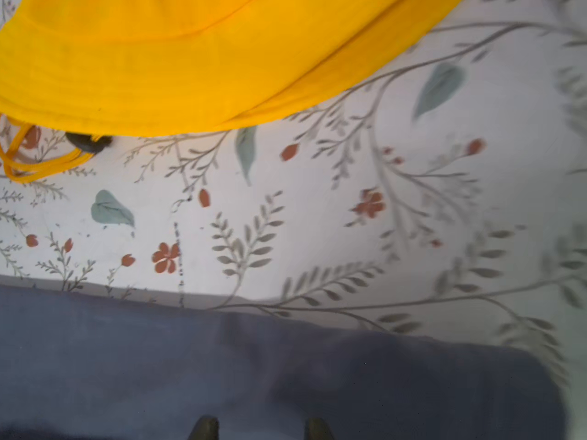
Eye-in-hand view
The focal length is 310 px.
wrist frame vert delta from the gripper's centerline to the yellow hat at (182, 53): 10.7 cm up
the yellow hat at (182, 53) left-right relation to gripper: left
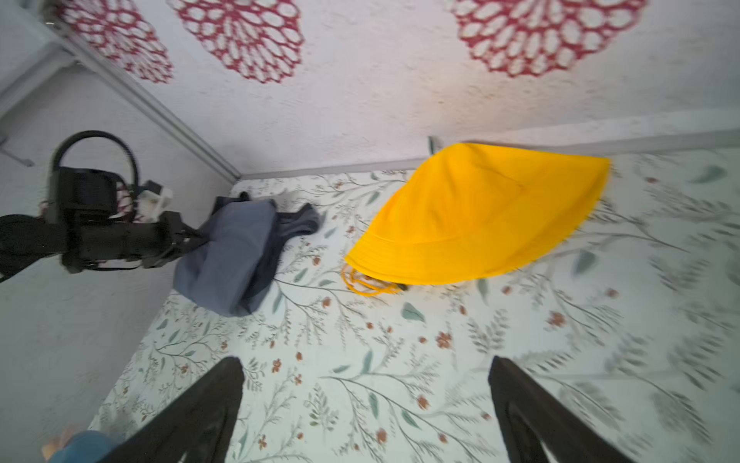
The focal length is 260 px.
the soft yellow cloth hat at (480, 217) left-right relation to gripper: right
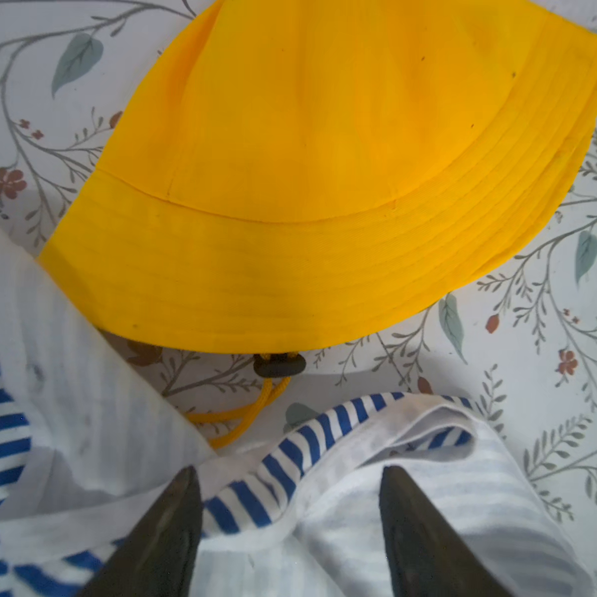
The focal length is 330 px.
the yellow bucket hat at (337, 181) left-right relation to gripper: right
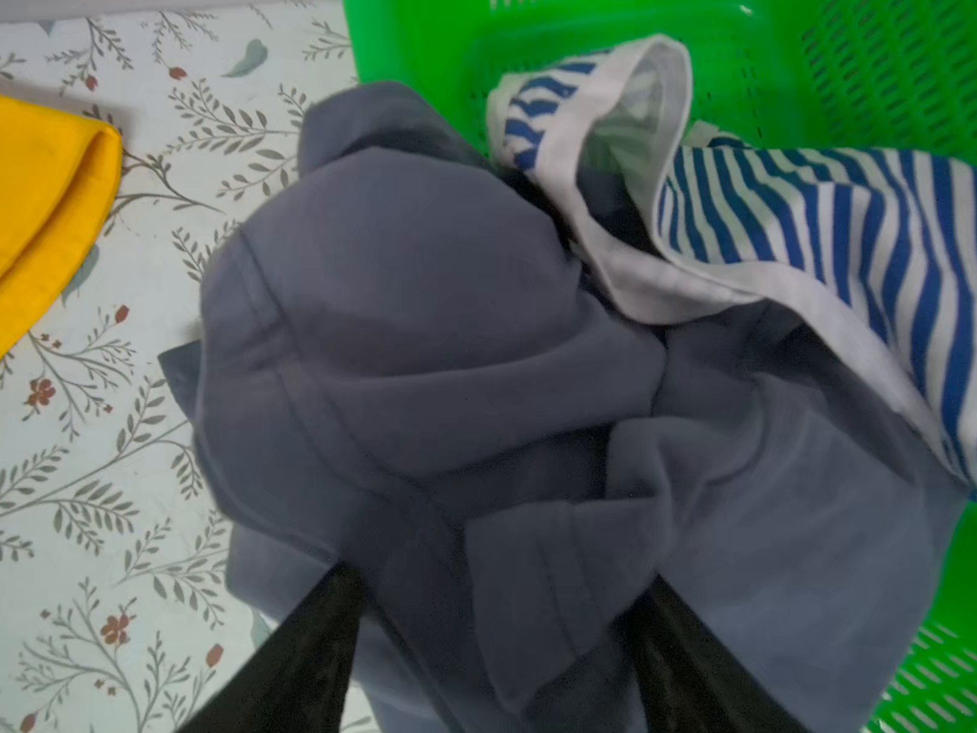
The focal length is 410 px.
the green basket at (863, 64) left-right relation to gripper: right
